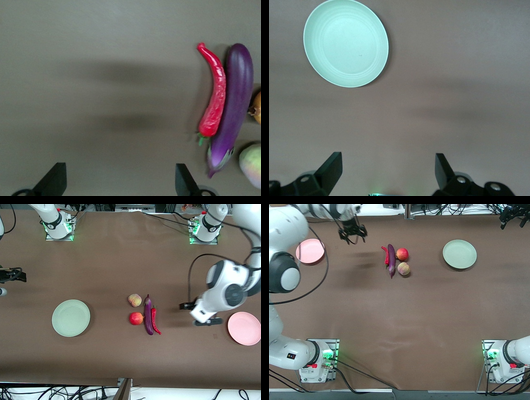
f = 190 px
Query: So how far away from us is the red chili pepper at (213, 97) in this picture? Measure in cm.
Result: 30.6
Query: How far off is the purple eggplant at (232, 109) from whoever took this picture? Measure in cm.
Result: 29.9
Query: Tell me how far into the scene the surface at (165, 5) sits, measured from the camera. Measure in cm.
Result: 27.9
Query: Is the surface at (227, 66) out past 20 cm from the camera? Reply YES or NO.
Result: YES.
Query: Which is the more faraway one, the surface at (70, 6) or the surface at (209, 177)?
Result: surface at (209, 177)
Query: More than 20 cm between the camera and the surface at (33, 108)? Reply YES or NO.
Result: YES.
